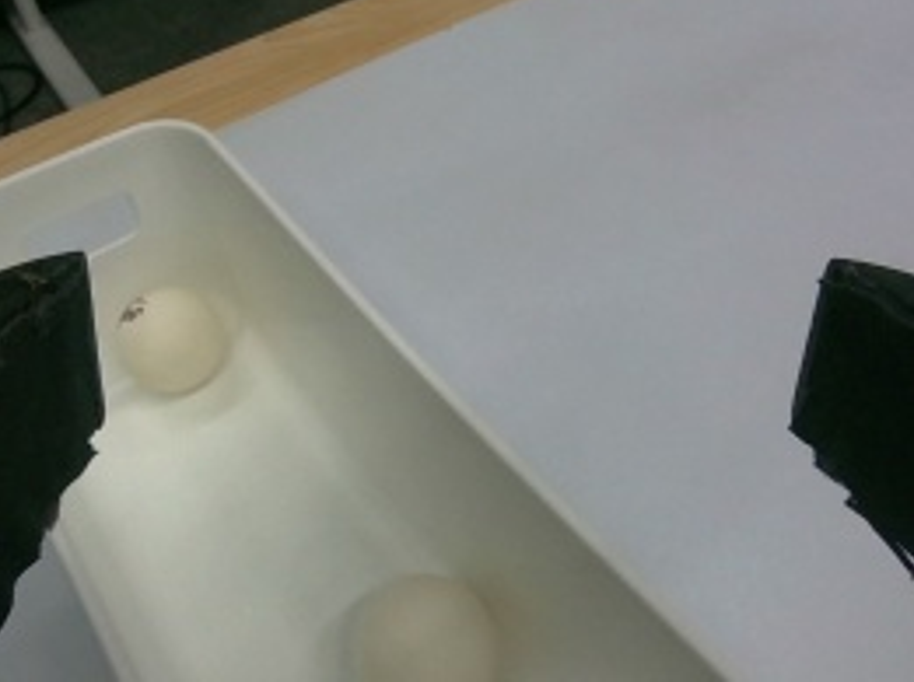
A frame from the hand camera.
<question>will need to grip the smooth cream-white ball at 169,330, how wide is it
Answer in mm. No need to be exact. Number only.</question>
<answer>37</answer>
